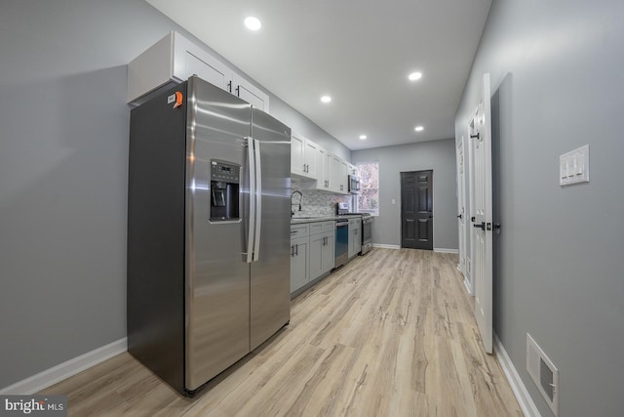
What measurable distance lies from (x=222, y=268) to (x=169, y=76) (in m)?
1.39

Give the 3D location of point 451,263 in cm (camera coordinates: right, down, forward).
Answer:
(283, 110, 467)

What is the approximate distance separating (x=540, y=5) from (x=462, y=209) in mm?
2891

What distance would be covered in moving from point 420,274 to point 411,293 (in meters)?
0.98

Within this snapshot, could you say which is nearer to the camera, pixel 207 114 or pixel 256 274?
pixel 207 114

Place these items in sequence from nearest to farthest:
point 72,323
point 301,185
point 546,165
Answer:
point 546,165 → point 72,323 → point 301,185

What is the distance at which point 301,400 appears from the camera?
135 centimetres

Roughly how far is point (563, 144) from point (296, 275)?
249 centimetres

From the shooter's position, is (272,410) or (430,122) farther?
(430,122)

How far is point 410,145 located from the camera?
622 centimetres

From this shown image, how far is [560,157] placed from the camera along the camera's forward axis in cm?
99

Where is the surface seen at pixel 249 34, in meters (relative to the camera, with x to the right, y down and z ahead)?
(-0.62, -1.72, 2.30)

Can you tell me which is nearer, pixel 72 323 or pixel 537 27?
pixel 537 27

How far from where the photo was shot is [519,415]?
1.23 metres

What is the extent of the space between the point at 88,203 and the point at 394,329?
2.67 m

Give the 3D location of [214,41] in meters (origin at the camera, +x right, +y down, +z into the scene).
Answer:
(-1.01, -1.74, 2.41)

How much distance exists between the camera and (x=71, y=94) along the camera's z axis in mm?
1580

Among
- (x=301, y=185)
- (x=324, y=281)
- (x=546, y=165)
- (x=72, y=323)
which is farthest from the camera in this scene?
(x=301, y=185)

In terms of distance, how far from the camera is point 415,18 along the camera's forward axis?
2.09 metres

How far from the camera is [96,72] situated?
1688 mm

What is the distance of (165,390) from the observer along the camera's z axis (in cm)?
144

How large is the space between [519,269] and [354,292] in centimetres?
194

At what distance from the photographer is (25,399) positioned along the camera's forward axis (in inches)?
52.6
